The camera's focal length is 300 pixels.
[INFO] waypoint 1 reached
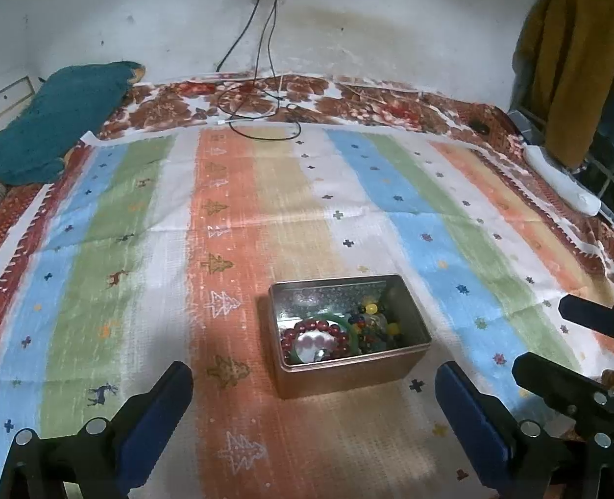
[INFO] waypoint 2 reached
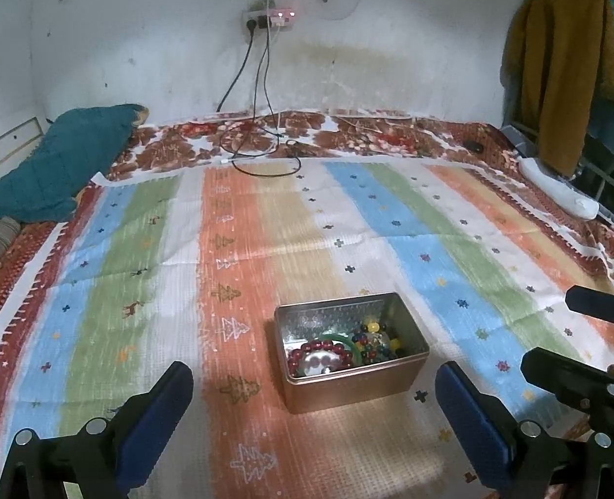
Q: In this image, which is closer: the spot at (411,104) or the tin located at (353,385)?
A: The tin located at (353,385)
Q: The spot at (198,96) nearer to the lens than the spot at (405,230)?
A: No
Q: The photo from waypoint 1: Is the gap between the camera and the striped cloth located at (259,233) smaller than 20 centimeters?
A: No
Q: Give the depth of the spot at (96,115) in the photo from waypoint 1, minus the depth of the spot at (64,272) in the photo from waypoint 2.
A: 24.0 centimeters
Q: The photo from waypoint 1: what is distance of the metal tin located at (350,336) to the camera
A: Approximately 31.3 centimeters
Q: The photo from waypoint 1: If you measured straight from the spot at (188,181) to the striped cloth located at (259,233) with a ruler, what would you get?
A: Approximately 19.8 centimeters
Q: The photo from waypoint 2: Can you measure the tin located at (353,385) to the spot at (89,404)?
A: Approximately 29.3 centimeters
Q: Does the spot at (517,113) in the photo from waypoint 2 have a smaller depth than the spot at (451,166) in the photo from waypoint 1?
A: No
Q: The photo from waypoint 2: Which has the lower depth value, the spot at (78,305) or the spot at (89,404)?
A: The spot at (89,404)
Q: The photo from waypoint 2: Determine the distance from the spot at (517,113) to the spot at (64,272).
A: Approximately 177.7 centimeters
